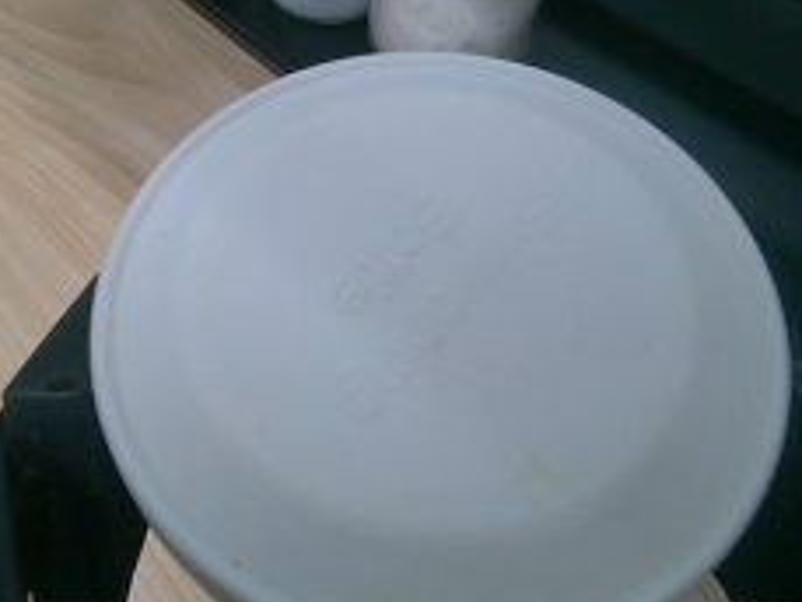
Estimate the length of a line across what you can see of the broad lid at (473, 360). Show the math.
Physical size ≈ 6.4 cm
Edges: (92, 360), (789, 360)
Apparent size = 789 - 92 = 697 px
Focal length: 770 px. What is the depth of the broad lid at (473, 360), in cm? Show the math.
Depth = focal length · physical size / apparent size = 770 · 6.4 / 697 = 7.1 cm
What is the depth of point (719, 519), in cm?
6.1
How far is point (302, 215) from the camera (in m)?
0.080
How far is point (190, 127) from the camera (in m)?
0.317
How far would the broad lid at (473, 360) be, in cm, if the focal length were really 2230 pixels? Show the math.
Depth = focal length · physical size / apparent size = 2230 · 6.4 / 697 = 20.5 cm
